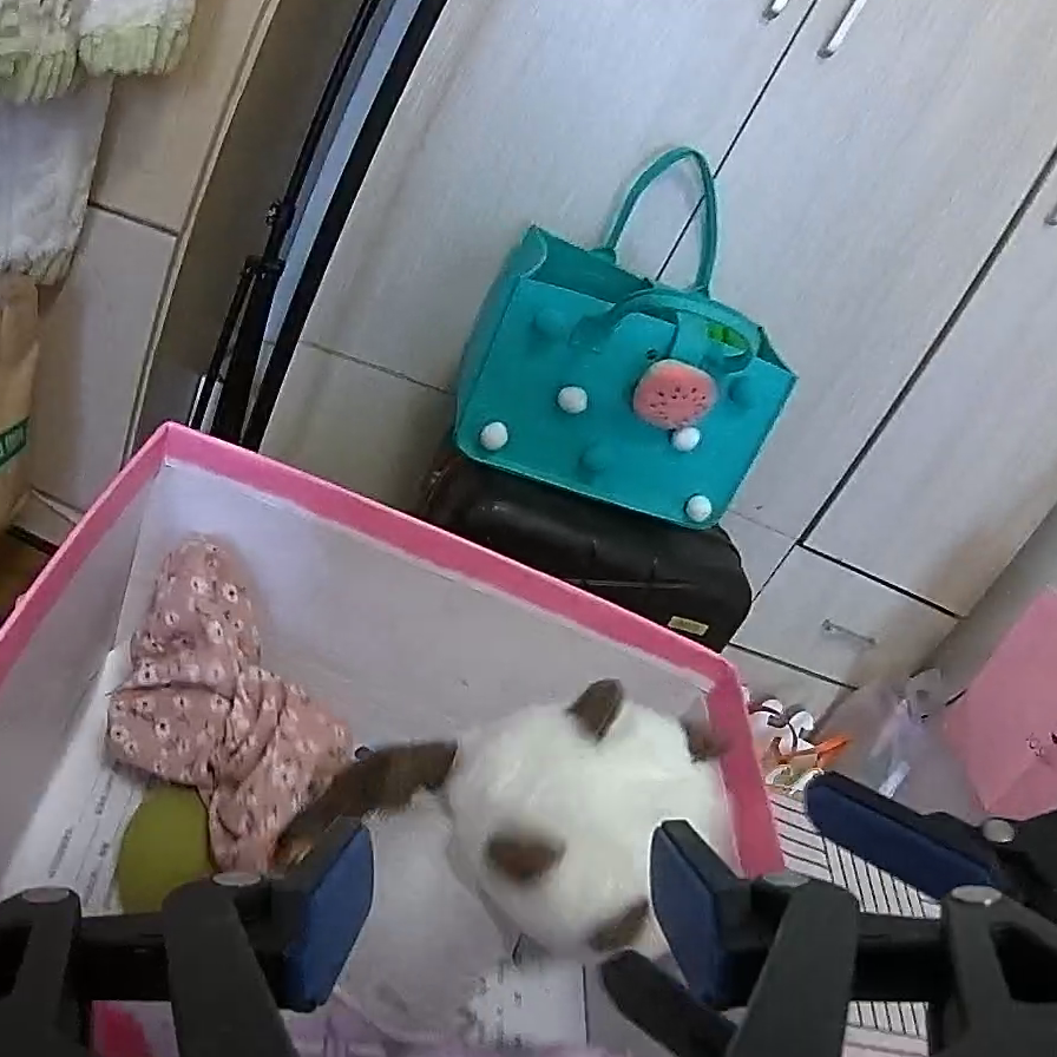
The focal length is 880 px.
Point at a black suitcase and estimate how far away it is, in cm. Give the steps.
Location: (621, 569)
Opposite edges: (438, 464), (750, 603)
Size in pixels = √((750 - 438)² + (603 - 464)²) = 342 px
Actual size ≈ 36.5 cm
Distance from the camera = focal length × actual size / size in pixels = 880 × 36.5 / 342 = 93.9 cm
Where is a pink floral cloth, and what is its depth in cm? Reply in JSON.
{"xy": [220, 698], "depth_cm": 24.1}
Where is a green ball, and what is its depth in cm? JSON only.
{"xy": [166, 852], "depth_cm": 23.0}
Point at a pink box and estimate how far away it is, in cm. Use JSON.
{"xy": [455, 557], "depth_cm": 27.4}
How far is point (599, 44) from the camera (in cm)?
73.6
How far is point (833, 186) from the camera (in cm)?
83.3
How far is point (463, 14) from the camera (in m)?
0.712
